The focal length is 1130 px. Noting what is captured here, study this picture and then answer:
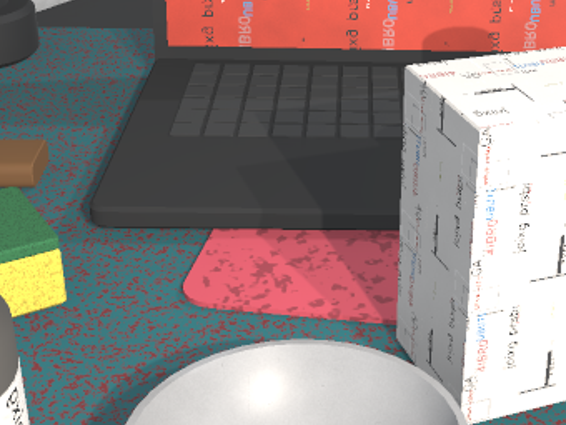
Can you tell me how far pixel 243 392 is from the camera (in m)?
0.422

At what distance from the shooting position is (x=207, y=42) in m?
0.746

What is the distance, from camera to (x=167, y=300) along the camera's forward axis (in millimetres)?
517

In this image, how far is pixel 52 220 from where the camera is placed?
23.09 inches

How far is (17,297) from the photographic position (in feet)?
1.649

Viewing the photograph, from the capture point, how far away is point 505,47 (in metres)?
0.733

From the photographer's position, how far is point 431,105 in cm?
40.3

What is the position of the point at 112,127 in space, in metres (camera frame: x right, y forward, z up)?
(-0.101, 0.689, 0.051)

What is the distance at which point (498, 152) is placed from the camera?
37.4 cm

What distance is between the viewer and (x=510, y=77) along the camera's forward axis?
0.409 metres
